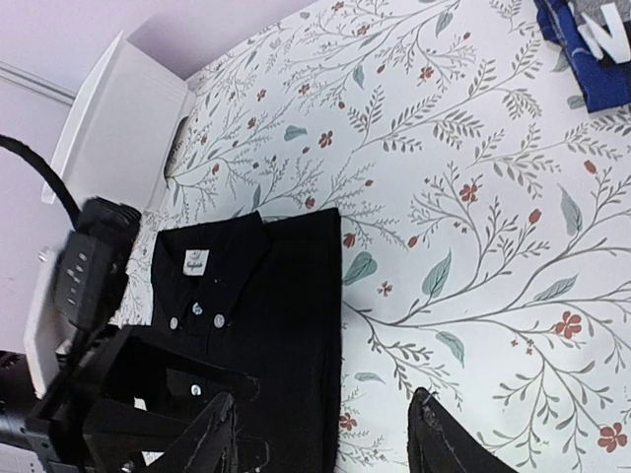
viewer distance to the surface at column 453, row 345 ... 19.0 centimeters.
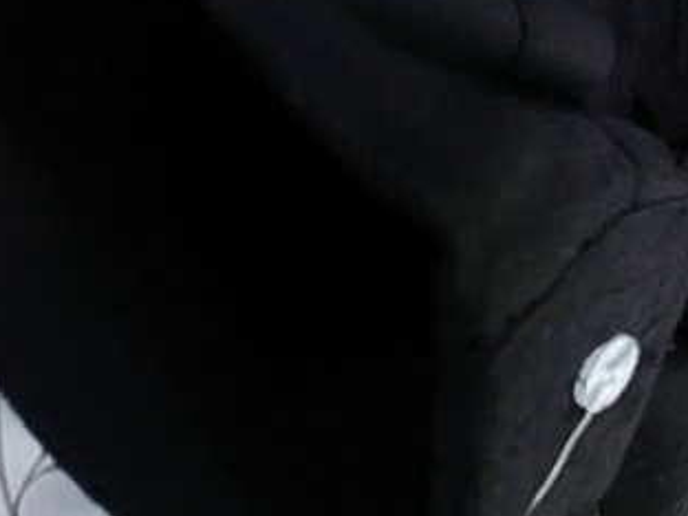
viewer distance to the surface at column 27, row 336 ... 10.8 centimeters.
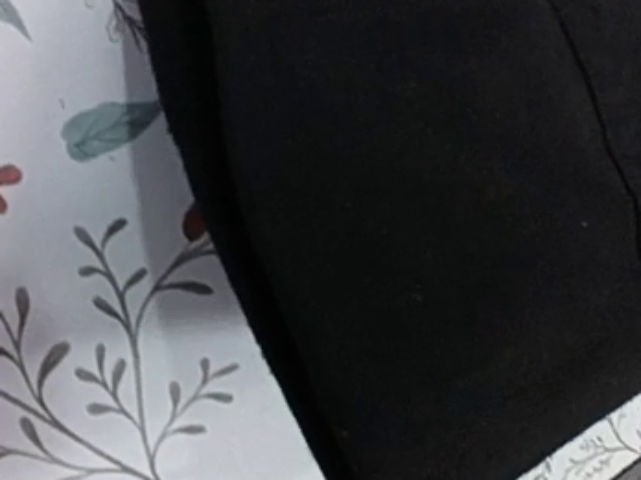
viewer distance to the surface at column 369, row 317 ... 15.5 centimeters.
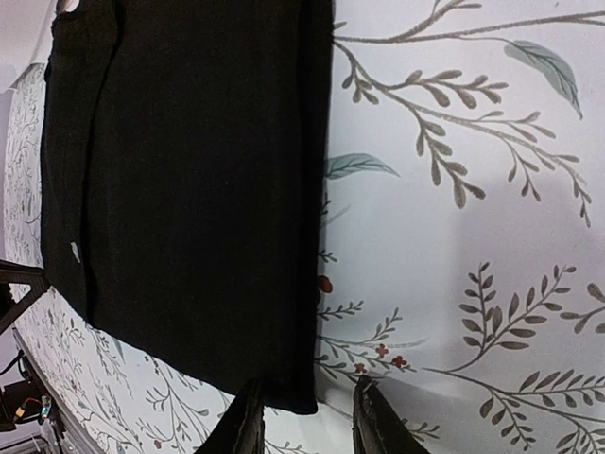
viewer distance to the surface at column 192, row 144 ... 10.6 centimeters.
